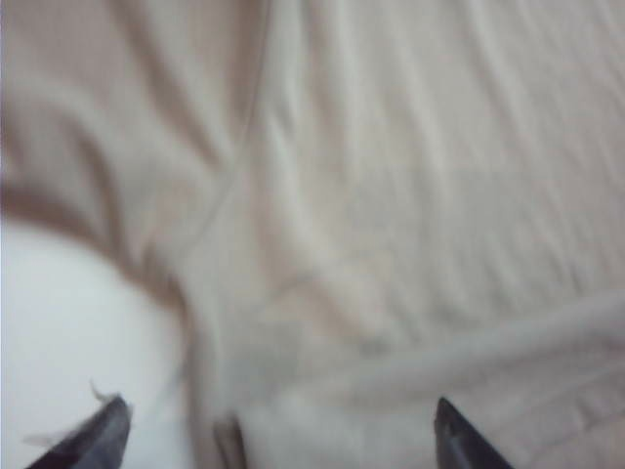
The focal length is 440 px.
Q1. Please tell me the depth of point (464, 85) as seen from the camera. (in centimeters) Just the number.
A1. 22.3

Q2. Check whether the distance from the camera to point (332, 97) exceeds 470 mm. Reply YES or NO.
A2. NO

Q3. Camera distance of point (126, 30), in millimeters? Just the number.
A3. 169

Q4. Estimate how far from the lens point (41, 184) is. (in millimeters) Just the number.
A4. 152

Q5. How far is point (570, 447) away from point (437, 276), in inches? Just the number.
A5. 4.4

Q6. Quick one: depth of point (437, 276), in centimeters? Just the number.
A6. 20.6

